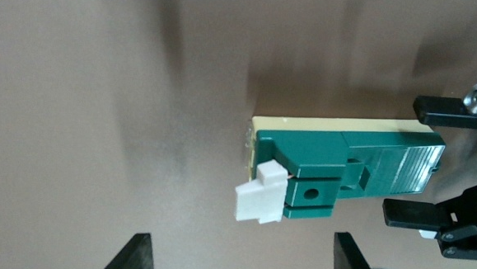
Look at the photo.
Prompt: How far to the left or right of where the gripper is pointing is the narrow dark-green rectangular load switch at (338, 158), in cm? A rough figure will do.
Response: right 5 cm

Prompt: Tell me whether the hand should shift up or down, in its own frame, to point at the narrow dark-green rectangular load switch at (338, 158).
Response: up

